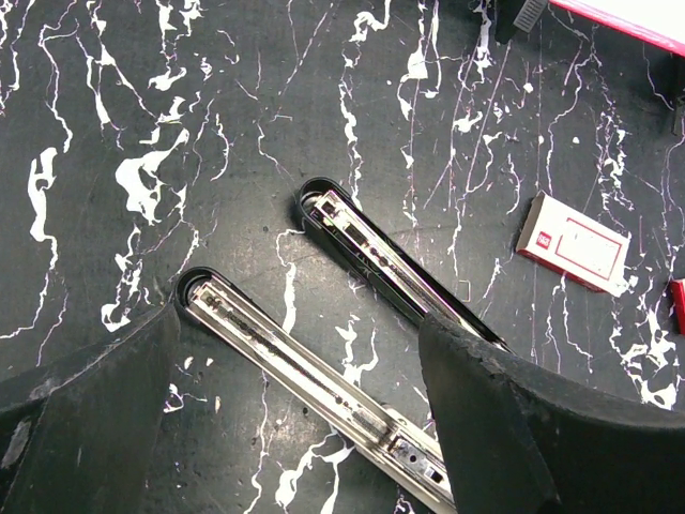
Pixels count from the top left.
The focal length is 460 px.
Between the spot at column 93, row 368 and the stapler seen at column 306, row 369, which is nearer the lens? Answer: The spot at column 93, row 368
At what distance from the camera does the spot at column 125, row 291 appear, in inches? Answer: 9.8 inches
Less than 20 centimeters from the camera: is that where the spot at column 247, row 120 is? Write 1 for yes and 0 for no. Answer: 0
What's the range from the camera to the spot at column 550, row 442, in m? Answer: 0.072 meters
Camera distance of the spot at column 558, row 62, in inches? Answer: 13.0 inches
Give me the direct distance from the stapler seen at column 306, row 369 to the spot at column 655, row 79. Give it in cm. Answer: 32.4 centimeters
